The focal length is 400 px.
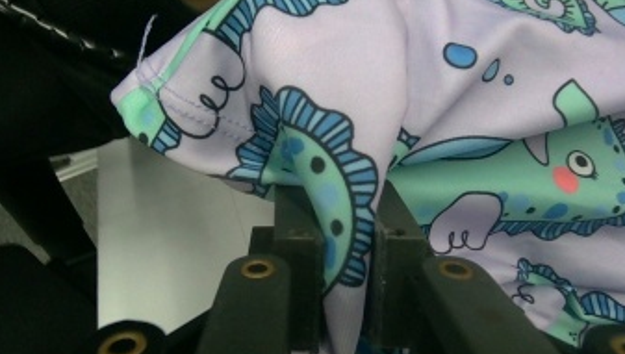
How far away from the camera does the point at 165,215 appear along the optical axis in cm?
30.0

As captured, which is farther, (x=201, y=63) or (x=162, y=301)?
(x=162, y=301)

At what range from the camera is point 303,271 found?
79 mm

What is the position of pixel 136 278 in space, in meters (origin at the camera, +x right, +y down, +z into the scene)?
(-0.122, 0.071, 0.271)

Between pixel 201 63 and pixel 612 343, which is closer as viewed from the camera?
pixel 612 343

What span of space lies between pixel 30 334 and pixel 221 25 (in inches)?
11.23

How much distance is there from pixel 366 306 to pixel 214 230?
0.718 feet

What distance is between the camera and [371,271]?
0.268 feet

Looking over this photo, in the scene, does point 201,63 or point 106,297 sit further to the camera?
point 106,297

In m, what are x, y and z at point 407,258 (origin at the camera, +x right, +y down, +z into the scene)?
(0.018, 0.015, 0.076)

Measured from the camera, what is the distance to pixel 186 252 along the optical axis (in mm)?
278

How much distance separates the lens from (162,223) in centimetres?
29.7

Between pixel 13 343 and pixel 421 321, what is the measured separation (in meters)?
0.302

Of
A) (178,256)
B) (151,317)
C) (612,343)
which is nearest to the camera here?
(612,343)

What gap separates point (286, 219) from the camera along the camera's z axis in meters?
0.085

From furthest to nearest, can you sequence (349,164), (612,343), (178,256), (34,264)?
(34,264) → (178,256) → (349,164) → (612,343)

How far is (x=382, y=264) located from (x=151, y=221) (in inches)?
10.28

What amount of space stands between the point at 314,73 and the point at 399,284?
44 millimetres

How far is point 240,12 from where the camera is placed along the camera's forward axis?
0.086m

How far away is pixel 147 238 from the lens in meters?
0.290

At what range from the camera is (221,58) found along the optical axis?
0.087 m

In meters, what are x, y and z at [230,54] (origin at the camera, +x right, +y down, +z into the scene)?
(-0.018, -0.027, 0.087)
